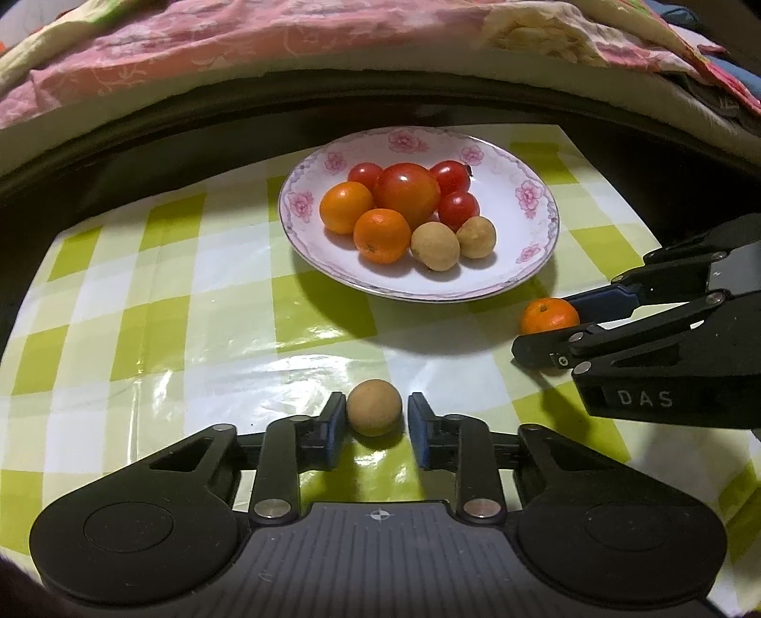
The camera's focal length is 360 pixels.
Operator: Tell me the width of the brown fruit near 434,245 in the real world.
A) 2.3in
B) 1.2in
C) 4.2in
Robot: B)
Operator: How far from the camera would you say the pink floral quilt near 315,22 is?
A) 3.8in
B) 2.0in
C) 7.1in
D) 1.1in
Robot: C)
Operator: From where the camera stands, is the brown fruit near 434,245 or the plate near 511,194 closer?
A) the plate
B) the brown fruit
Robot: B)
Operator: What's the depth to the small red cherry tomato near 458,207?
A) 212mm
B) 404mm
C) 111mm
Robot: A)
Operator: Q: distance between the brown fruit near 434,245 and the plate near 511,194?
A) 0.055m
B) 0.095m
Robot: B)
